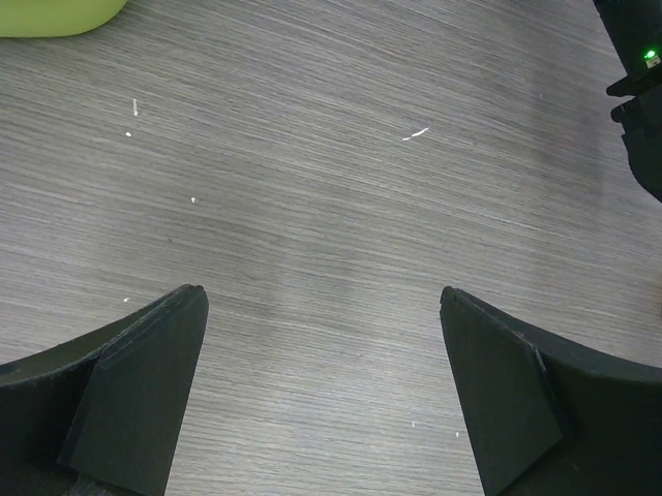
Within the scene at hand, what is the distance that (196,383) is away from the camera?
0.248 meters

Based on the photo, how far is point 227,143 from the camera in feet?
0.856

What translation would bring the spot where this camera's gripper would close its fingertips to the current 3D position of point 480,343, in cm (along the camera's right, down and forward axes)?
(4.5, 0.8, -3.5)

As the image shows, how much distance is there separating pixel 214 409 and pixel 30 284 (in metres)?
0.130

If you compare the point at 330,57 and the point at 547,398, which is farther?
the point at 330,57

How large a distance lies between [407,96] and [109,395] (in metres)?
0.267

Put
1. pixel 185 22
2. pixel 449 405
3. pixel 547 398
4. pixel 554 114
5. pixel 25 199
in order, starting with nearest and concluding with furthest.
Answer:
pixel 547 398, pixel 25 199, pixel 185 22, pixel 449 405, pixel 554 114

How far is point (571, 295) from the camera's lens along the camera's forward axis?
1.010ft

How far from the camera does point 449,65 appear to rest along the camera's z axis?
0.297 meters

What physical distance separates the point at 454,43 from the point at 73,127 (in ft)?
0.871

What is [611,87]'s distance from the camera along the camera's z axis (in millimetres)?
255

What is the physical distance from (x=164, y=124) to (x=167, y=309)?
175 mm

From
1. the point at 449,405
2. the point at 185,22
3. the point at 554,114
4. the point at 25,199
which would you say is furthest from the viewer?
the point at 554,114

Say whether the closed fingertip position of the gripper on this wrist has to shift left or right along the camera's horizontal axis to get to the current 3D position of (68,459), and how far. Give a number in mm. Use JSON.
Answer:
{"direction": "left", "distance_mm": 43}

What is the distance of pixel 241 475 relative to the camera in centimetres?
25.0

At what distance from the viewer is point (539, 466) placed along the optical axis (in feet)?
0.271

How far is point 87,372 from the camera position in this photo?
77 millimetres

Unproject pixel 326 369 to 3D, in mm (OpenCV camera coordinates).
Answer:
(-4, 78, 266)

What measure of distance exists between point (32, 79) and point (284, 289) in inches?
7.75

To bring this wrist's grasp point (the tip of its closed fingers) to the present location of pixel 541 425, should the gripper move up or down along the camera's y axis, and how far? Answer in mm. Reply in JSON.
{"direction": "down", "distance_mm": 17}

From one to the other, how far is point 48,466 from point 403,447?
0.247 m

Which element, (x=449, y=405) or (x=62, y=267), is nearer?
(x=62, y=267)

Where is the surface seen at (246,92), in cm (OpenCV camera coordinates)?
(-5.6, -10.4, 26.5)

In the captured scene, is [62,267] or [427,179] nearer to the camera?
[62,267]

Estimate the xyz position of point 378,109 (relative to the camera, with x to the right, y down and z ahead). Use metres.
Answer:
(0.032, -0.099, 0.284)

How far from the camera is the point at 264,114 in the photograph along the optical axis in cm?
26.7

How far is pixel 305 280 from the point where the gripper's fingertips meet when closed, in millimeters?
118
